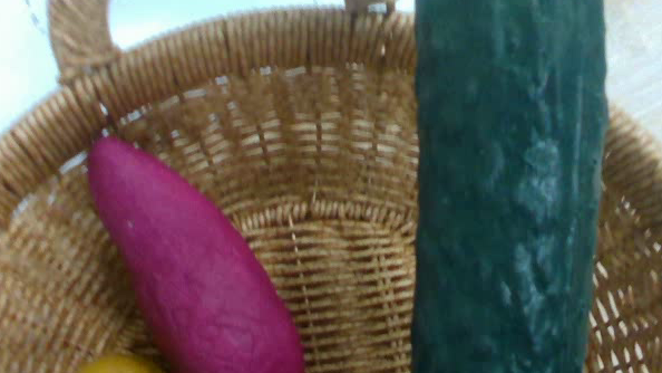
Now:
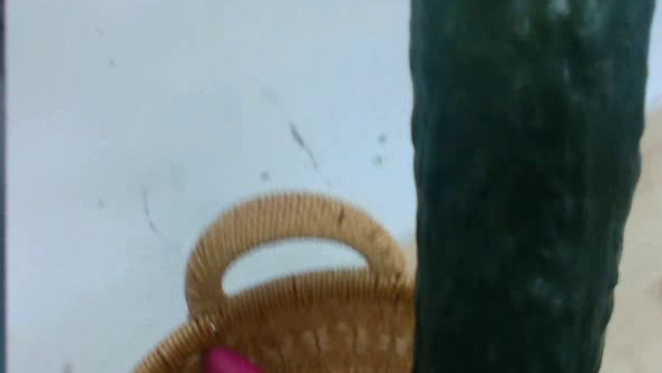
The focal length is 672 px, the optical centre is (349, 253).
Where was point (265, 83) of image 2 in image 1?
out of view
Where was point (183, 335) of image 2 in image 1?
[53, 113]
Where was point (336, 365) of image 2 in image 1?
[292, 186]
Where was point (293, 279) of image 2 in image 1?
[223, 23]
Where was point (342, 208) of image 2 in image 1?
out of view
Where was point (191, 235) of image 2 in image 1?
hidden
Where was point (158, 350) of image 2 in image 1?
[14, 133]
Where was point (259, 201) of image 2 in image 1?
out of view
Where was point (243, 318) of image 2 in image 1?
[148, 90]
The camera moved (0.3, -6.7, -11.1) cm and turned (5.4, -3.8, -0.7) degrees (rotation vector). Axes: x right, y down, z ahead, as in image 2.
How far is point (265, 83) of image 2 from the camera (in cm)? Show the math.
Same point in image 1: out of view, so can't triangulate
Depth ~ 48.7 cm
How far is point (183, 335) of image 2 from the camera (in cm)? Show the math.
Same point in image 1: (53, 113)
Lens distortion: small
With the camera's turn undone = (53, 113) rotated by (-5.4, 3.8, 0.7) degrees = (110, 178)
Disparity in y = 178 - 335 = -157 px
Pixels from centre = 178 - 253 = -75 px
Depth = (focal length * move down - pixels from centre * move ahead) / disparity = (672 * (-6.7) - (-75) * (-11.1)) / (-157) = (-4502.4 - 832.5) / (-157) = -5334.9 / (-157) = 34.0 cm
